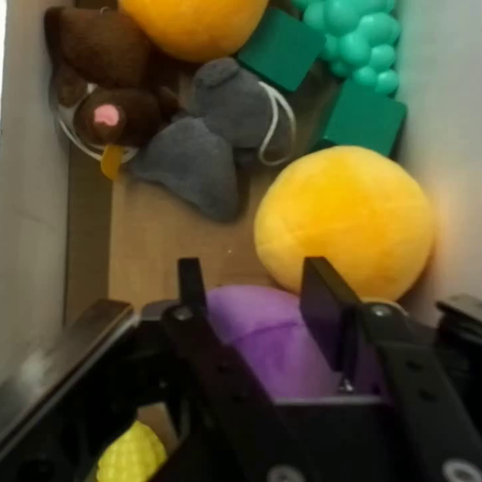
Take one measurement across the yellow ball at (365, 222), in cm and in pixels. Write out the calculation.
Real size ≈ 6.7 cm
Opposite edges: (256, 212), (437, 230)
Size in the image = √((437 − 256)² + (230 − 212)²) = 182 px
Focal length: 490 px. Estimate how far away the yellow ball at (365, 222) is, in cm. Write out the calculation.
Depth = focal length × real size / size in the image = 490 × 6.7 / 182 = 18.0 cm
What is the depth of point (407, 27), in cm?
21.2
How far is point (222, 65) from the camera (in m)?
0.199
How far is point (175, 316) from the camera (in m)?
0.125
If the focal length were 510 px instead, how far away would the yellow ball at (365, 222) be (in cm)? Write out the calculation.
Depth = focal length × real size / size in the image = 510 × 6.7 / 182 = 18.8 cm
